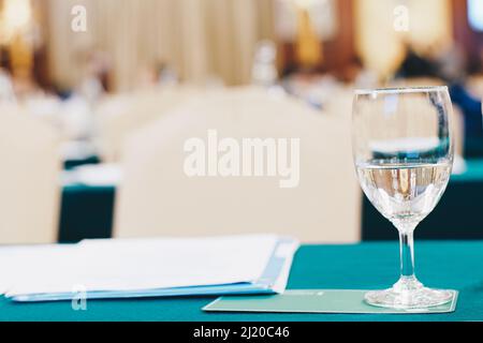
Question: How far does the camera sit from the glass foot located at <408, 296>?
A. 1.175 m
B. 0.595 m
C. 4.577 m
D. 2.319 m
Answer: A

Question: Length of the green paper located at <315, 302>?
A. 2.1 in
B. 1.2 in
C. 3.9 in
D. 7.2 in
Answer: D

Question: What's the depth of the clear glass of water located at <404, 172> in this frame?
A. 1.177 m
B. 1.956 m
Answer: A

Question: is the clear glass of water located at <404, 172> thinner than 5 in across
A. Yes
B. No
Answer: A

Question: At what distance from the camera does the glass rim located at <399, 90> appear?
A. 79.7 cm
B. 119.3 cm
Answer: B

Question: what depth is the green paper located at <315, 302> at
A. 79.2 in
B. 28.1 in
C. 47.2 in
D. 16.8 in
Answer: C

